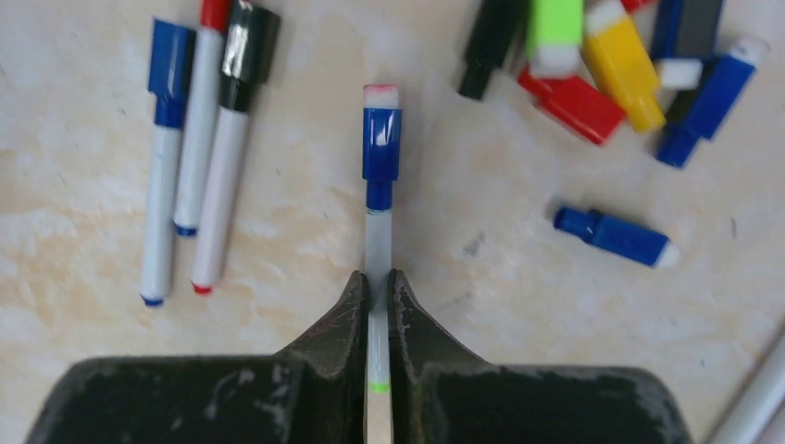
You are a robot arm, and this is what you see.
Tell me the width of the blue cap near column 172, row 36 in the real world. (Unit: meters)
0.012 meters
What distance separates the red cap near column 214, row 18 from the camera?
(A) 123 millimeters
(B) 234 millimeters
(A) 123 millimeters
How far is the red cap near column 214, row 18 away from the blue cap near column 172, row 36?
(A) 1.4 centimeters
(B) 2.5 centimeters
(A) 1.4 centimeters
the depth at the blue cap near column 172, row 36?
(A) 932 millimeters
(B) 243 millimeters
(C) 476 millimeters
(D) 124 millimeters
(D) 124 millimeters
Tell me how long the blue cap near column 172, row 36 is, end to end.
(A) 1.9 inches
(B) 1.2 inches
(B) 1.2 inches
